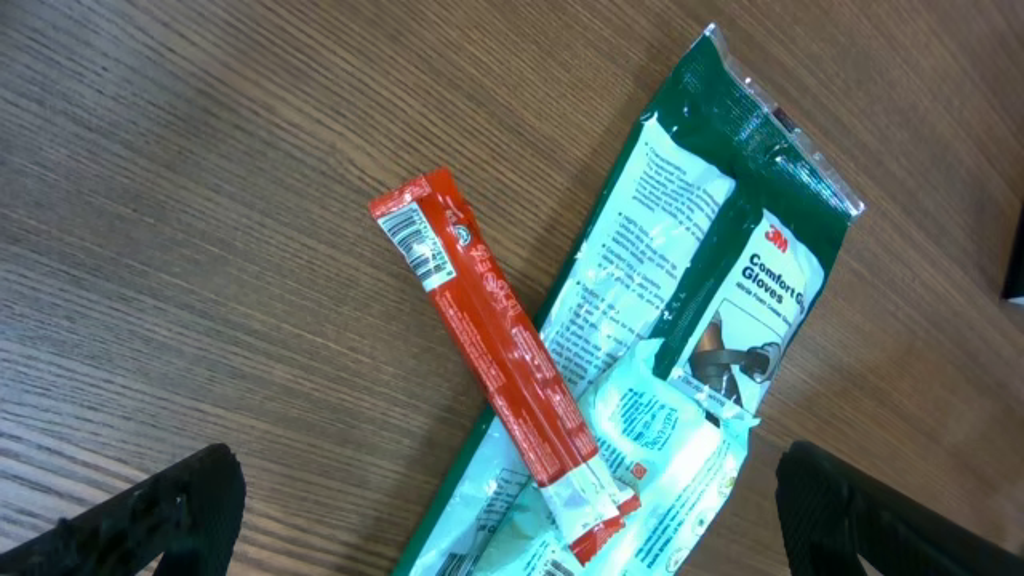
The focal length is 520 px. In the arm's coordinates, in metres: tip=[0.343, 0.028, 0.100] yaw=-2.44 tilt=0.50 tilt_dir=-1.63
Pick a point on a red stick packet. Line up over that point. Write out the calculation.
Red stick packet: at (424, 215)
Where the gripper would land: (406, 348)
Gap right in the image ≈ 0.005 m
Gap up in the image ≈ 0.051 m
Image right, in the arm's axes = (cos(yaw), sin(yaw)) = (cos(-2.44), sin(-2.44)) = (-0.764, -0.645)
Image up, in the arm's axes = (-sin(yaw), cos(yaw)) = (0.645, -0.764)
Move = gap right × image right + gap up × image up = 0.005 × (-0.764, -0.645) + 0.051 × (0.645, -0.764) = (0.029, -0.042) m
Target = tip + move = (0.343, 0.028) + (0.029, -0.042) = (0.372, -0.014) m
Distance to move = √(0.029² + (-0.042)²) = 0.051 m
Lined up before the move (within 0.02 m)? 0.051 ≥ 0.02, so no
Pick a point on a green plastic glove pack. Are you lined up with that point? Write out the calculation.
Green plastic glove pack: at (684, 295)
Where the gripper would land: (406, 348)
Gap right in the image ≈ 0.119 m
Gap up in the image ≈ 0.019 m
Image right, in the arm's axes = (cos(yaw), sin(yaw)) = (cos(-2.44), sin(-2.44)) = (-0.764, -0.645)
Image up, in the arm's axes = (-sin(yaw), cos(yaw)) = (0.645, -0.764)
Move = gap right × image right + gap up × image up = 0.119 × (-0.764, -0.645) + 0.019 × (0.645, -0.764) = (-0.079, -0.091) m
Target = tip + move = (0.343, 0.028) + (-0.079, -0.091) = (0.264, -0.063) m
Distance to move = √((-0.079)² + (-0.091)²) = 0.121 m
Lined up (within 0.02 m)? 0.121 ≥ 0.02, so no
